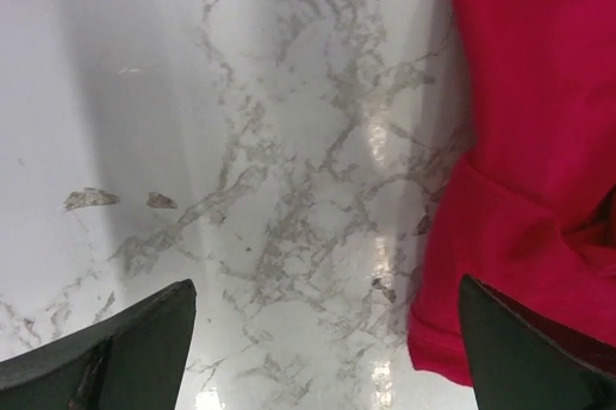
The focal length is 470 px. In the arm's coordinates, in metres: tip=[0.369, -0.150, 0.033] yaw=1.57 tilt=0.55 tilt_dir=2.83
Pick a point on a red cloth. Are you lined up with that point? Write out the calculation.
Red cloth: pixel (570, 209)
Where the gripper would land: (313, 262)
Offset right in the picture ≈ 0.092 m
Offset up in the picture ≈ 0.018 m
Picture right, in the arm's axes = (cos(yaw), sin(yaw)) = (cos(1.57), sin(1.57)) = (0.001, 1.000)
Picture up, in the arm's axes = (-sin(yaw), cos(yaw)) = (-1.000, 0.001)
Move = offset right × picture right + offset up × picture up = 0.092 × (0.001, 1.000) + 0.018 × (-1.000, 0.001) = (-0.018, 0.092) m
Target = tip + move = (0.369, -0.150) + (-0.018, 0.092) = (0.351, -0.058) m
Length of the move = √((-0.018)² + 0.092²) = 0.094 m
Lined up (within 0.02 m)? 0.094 ≥ 0.02, so no
